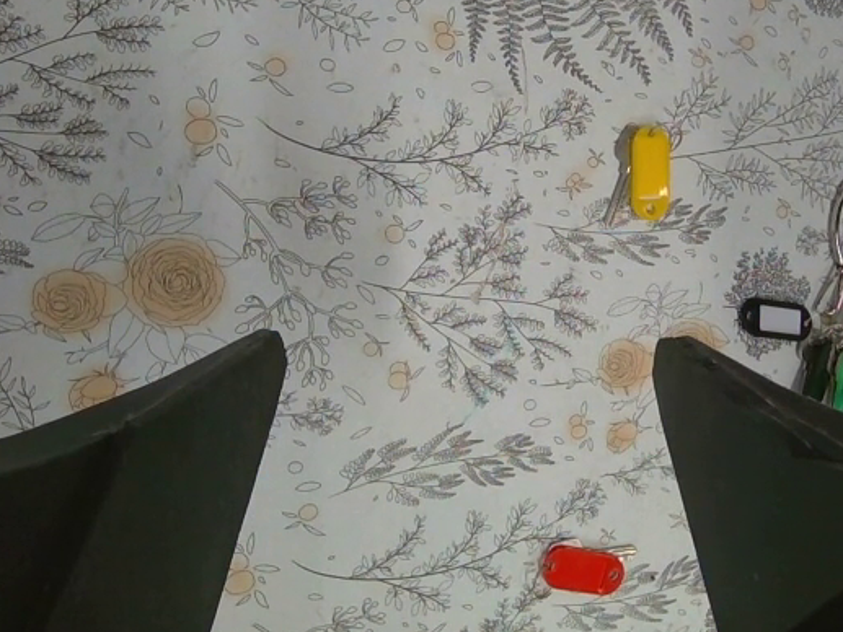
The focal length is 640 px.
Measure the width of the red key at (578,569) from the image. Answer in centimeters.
2.4
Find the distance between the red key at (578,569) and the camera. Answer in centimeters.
33.1
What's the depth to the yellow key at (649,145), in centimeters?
32.6
